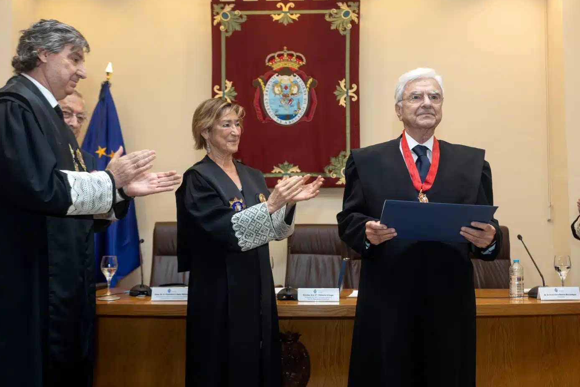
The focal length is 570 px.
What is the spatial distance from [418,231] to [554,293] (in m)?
1.33

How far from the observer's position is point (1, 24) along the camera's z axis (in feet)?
14.7

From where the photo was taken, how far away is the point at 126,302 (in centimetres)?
271

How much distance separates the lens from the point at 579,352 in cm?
267

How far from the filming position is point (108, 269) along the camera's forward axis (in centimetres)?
285

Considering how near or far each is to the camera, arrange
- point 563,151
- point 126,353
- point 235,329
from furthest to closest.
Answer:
1. point 563,151
2. point 126,353
3. point 235,329

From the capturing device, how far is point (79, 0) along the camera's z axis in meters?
4.97

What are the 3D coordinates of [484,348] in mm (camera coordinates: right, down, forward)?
(924, 736, 2672)

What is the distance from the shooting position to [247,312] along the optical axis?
2.31m

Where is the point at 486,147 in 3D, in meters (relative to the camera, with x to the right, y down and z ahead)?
(1.67, -0.39, 4.80)

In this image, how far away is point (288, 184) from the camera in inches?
84.6

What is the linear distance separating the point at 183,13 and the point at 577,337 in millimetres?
3920

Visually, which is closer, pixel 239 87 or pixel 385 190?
pixel 385 190

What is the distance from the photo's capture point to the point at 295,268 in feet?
13.0

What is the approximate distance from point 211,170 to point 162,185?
0.56m

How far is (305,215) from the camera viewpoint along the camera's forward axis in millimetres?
4779

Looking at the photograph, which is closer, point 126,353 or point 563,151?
point 126,353

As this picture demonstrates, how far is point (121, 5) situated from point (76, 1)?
40cm

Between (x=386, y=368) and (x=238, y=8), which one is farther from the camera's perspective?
(x=238, y=8)

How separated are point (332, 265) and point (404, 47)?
6.73ft

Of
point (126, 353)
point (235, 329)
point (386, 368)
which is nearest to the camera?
point (386, 368)

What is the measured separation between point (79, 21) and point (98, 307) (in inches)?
125

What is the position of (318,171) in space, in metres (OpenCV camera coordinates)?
(0.24, -0.18, 4.73)
